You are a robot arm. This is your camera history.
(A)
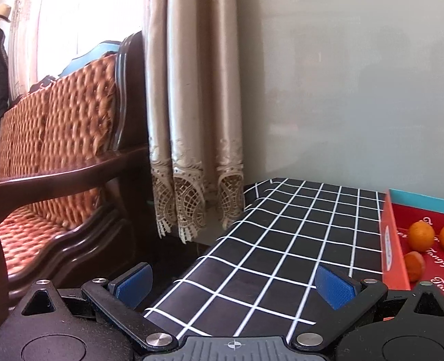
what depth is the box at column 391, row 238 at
Around 20.3 centimetres

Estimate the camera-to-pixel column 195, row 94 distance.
Around 50.8 centimetres

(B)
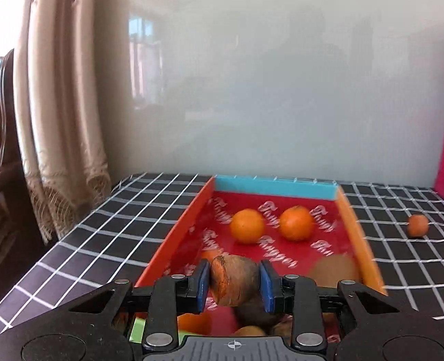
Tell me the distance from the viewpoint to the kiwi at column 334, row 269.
Around 17.8 centimetres

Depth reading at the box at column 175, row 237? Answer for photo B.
Around 22.2 centimetres

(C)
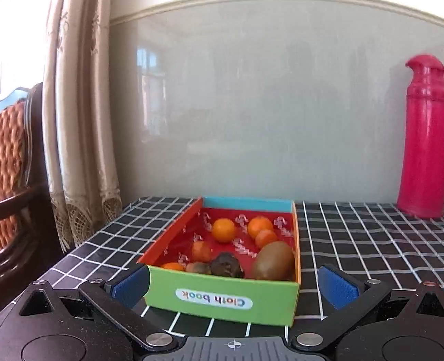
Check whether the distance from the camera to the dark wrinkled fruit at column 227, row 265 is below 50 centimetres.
Yes

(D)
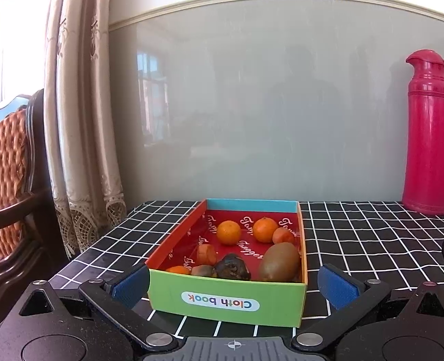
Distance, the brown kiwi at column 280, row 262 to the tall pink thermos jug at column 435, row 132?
Around 47.7 centimetres

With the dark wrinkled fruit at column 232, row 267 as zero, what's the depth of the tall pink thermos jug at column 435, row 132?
Around 12.1 centimetres

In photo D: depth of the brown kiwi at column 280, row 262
Around 27.5 centimetres

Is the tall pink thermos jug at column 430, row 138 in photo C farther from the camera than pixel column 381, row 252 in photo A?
Yes

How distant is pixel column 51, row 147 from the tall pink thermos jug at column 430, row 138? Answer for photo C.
Around 92.8 centimetres

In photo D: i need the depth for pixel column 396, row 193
Around 56.4 centimetres

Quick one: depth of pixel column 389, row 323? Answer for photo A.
Around 5.5 centimetres

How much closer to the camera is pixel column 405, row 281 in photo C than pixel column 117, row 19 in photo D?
37.7 centimetres

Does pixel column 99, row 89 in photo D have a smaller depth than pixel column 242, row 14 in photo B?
No

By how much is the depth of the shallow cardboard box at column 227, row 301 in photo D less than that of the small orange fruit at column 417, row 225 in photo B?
4.5 centimetres

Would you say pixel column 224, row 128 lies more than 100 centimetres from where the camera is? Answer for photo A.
No

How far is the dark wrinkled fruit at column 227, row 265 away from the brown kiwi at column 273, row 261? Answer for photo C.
Around 5.7 centimetres

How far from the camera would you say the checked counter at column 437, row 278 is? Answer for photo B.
Around 19.9 centimetres

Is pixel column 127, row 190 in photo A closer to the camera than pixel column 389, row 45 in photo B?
No

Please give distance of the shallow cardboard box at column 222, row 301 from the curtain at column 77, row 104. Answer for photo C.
Around 61.6 centimetres

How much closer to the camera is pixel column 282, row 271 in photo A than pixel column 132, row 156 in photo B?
34.7 centimetres

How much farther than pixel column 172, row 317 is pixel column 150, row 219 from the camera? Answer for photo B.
Around 28.9 centimetres

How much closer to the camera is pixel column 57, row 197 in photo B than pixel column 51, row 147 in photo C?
9.1 centimetres

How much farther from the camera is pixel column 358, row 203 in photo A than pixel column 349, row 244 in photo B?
17.5 centimetres

